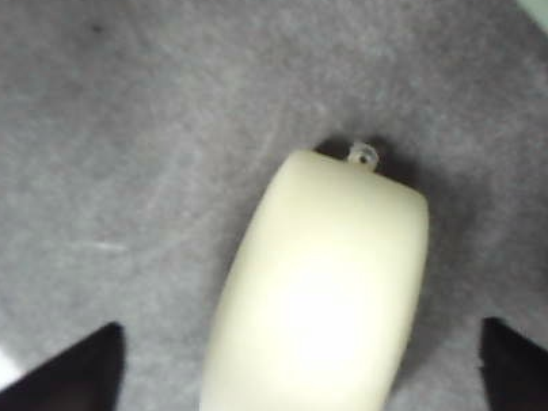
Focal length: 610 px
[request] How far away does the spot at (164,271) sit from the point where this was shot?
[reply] 15.5 cm, roughly.
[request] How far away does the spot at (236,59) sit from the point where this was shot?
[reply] 14.4 cm, roughly.
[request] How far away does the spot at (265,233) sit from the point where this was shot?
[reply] 11.6 cm, roughly.
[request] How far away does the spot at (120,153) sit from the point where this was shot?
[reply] 15.2 cm, roughly.
